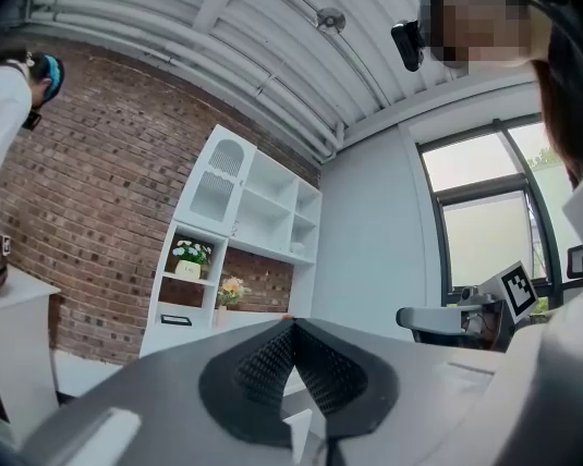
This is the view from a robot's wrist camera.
Estimate the distance from the camera to the spot at pixel (191, 123).
Options: 28 centimeters | 54 centimeters | 106 centimeters
106 centimeters
Which is closest to the camera between the spot at pixel (229, 247) and the spot at pixel (187, 238)?
Options: the spot at pixel (187, 238) | the spot at pixel (229, 247)
the spot at pixel (187, 238)
Can you see whether the spot at pixel (389, 233) or the spot at pixel (353, 212) is farther from the camera?
Options: the spot at pixel (389, 233) | the spot at pixel (353, 212)
the spot at pixel (353, 212)
Please report the distance between the lens and the spot at pixel (404, 244).
Options: 109 centimeters | 457 centimeters | 223 centimeters
109 centimeters
is the spot at pixel (262, 235) closer than 50 centimeters to the camera
Options: No | Yes
No
Not the pixel distance, the real one: how far is the spot at pixel (229, 247) from the spot at pixel (191, 123)?
Options: 104 centimeters | 57 centimeters
104 centimeters
